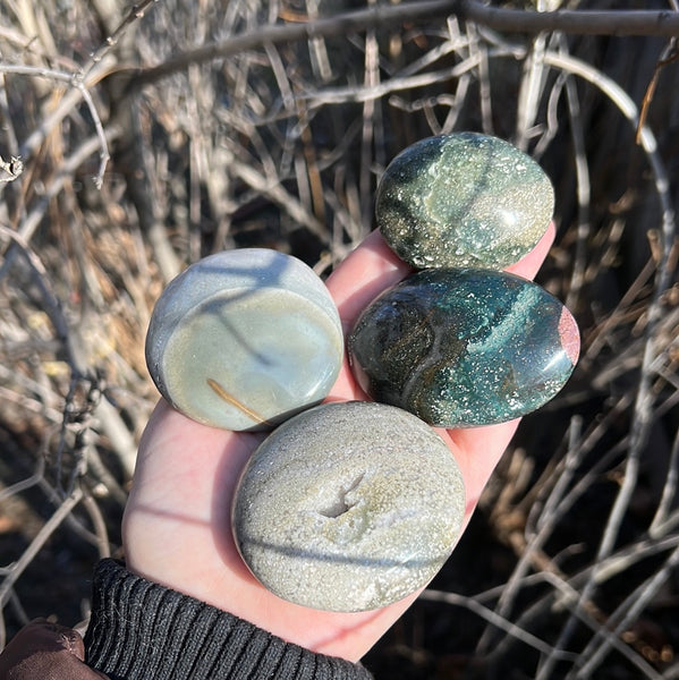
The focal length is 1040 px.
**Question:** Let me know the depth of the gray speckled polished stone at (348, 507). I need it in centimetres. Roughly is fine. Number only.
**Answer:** 29

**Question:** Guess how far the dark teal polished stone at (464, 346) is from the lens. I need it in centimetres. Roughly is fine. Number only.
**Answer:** 31

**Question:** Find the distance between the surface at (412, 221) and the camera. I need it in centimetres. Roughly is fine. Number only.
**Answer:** 33

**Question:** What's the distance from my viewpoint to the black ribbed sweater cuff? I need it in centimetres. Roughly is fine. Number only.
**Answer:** 29

